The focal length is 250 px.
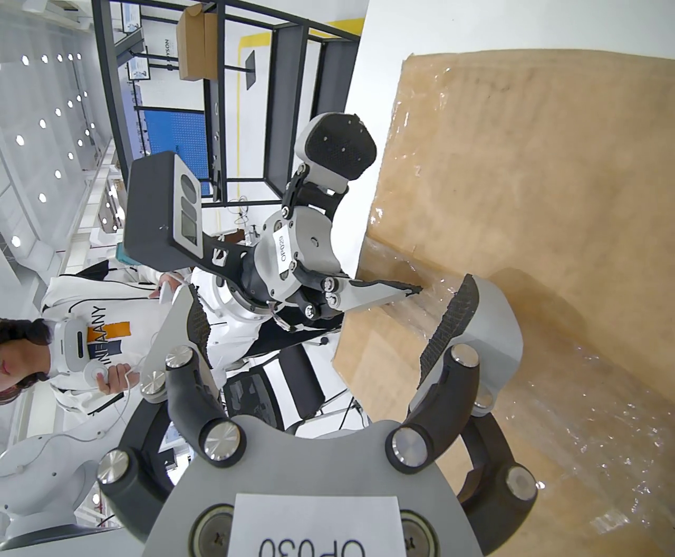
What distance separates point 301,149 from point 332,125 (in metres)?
0.026

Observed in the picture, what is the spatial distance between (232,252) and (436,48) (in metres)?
0.299

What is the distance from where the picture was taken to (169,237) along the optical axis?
0.134 meters

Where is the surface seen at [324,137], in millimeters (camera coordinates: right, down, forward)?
(0, -90, 168)

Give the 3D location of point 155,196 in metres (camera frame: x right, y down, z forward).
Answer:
(-0.096, -0.042, 0.142)

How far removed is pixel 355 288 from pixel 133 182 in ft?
0.481

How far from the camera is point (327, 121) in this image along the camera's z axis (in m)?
0.164

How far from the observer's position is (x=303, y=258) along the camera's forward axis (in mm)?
181

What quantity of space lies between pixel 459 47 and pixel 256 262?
0.945 feet

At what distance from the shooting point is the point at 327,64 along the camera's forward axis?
52.35 inches

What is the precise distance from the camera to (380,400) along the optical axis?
0.642 ft

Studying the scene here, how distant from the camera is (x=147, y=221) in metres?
0.139

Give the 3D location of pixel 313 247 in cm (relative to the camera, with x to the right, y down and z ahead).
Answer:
(-0.9, -1.7, 18.9)

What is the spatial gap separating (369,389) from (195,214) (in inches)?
7.25

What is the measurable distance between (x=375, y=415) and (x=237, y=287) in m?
0.160

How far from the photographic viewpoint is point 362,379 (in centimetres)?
21.0

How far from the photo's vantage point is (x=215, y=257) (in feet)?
0.722

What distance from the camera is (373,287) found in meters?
0.149
